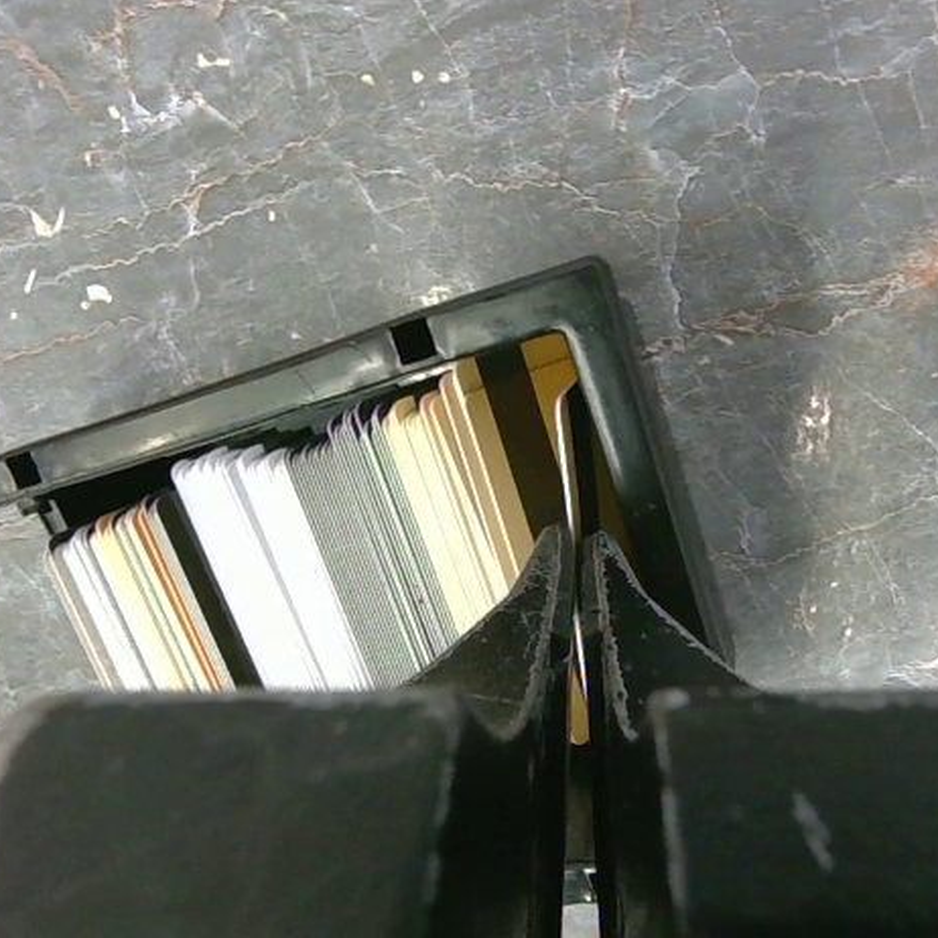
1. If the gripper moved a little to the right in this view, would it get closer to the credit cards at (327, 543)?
no
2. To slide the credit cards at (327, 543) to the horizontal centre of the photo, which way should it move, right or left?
right
